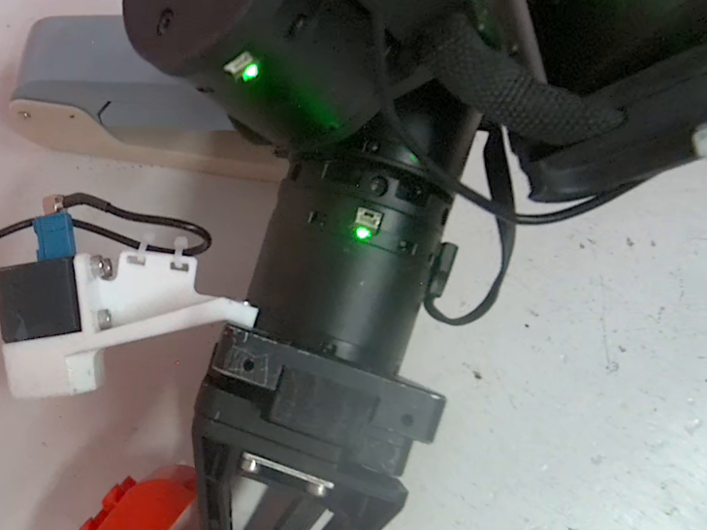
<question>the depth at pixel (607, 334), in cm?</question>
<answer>Depth: 32 centimetres.</answer>
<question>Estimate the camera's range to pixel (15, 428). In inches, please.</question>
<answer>10 inches from the camera.</answer>
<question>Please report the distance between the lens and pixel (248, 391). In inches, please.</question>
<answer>Roughly 7 inches.</answer>
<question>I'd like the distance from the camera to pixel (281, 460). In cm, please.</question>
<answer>About 18 centimetres from the camera.</answer>
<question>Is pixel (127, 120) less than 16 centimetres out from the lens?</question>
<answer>no</answer>
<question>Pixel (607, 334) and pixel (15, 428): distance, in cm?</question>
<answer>Around 26 centimetres, point to point.</answer>
